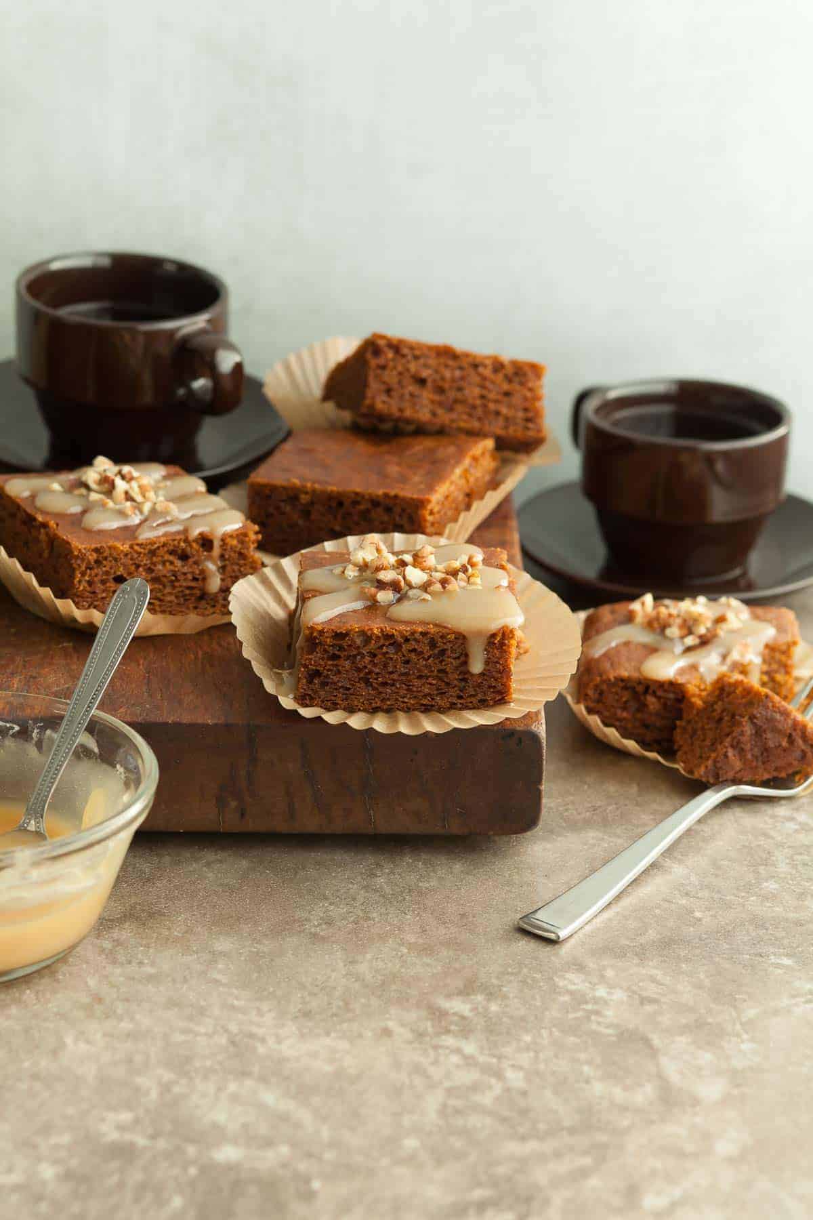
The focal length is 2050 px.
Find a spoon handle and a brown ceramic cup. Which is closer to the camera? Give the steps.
Spoon handle: at (91, 689), depth: about 63.3 cm
Brown ceramic cup: at (124, 354), depth: about 78.0 cm
Compare the depths: 63.3 < 78.0
Closer to the camera: spoon handle
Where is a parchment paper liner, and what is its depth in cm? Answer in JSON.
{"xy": [532, 670], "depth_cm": 68.4}
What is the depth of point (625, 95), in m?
0.881
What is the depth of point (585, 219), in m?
0.907
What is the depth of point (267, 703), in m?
0.672
